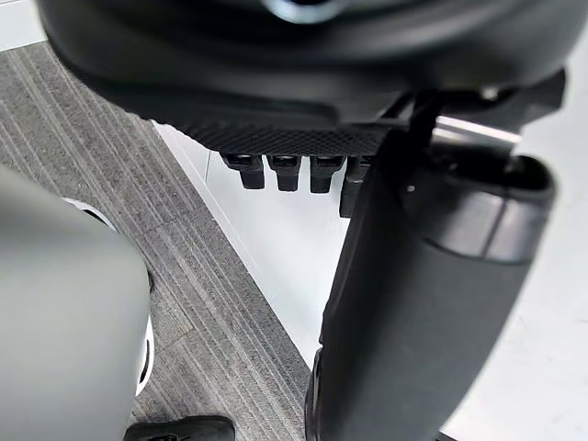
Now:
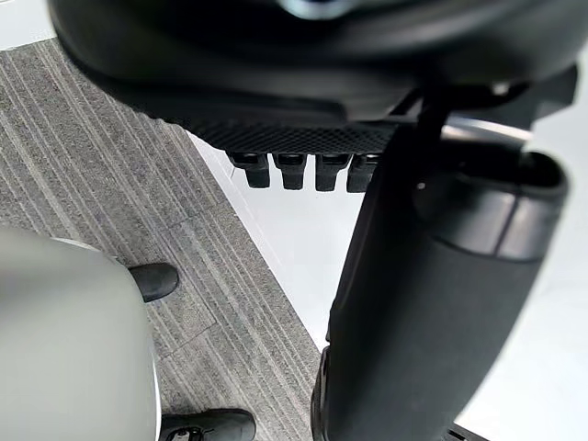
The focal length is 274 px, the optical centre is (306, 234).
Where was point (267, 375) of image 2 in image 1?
[247, 380]
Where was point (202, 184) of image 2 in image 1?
[178, 189]
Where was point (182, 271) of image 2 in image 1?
[157, 277]
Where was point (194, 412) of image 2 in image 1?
[170, 420]
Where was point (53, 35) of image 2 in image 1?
[26, 43]
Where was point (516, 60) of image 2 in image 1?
on the gripper
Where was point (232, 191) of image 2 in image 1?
[208, 196]
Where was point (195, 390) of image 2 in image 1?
[171, 397]
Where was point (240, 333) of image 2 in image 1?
[218, 339]
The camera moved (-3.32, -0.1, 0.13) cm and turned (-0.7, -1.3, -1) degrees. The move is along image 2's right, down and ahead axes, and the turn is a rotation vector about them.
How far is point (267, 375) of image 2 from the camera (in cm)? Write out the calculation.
In image 1: (247, 380)
Lens distortion: small
With the camera's turn undone = (247, 380) rotated by (0.7, 1.3, 1) degrees = (251, 374)
Shift in x = 251 - 267 = -16 px
Pixels from centre = 251 - 306 = -55 px
Depth = (focal length · move right - pixels from centre · move ahead) / shift = (274 · (-3.32) - (-55) · 0.13) / (-16) = (-909.68 - (-7.15)) / (-16) = -902.53 / (-16) = 56.4 cm
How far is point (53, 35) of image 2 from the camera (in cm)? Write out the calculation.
In image 1: (26, 43)
Lens distortion: too large to triangulate
Depth by eye ≈ 49.8 cm
